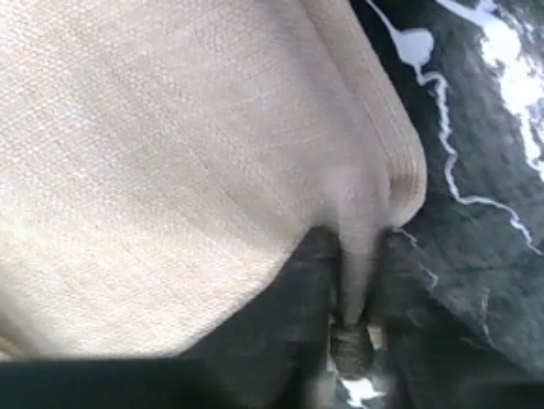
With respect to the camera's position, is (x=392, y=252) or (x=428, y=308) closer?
(x=428, y=308)

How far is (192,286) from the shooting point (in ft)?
0.505

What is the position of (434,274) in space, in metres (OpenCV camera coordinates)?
(0.035, 0.015, 0.155)

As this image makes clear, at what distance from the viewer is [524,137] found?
137 mm

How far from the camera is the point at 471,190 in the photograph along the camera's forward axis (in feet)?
0.473

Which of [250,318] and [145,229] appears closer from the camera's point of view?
[250,318]

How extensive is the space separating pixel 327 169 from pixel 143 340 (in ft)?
0.195

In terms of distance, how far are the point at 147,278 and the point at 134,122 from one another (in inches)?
1.40

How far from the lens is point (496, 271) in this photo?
0.153m

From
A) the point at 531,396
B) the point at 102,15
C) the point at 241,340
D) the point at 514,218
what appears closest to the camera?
the point at 531,396

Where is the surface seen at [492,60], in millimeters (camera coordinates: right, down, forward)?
(41, -27, 131)

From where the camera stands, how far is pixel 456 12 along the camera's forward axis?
0.417 feet

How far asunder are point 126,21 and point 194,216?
0.129 ft

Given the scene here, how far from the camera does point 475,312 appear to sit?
0.158m

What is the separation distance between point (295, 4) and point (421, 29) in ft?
0.077

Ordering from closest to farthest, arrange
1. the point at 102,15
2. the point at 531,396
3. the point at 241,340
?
the point at 531,396 < the point at 241,340 < the point at 102,15

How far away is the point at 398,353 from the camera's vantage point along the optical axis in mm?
85

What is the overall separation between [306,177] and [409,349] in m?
0.055

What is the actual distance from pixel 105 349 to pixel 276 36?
8.2cm

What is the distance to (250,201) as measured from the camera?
0.461ft

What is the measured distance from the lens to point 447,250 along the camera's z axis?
0.151m

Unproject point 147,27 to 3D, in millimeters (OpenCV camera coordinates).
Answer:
(-21, -30, 125)
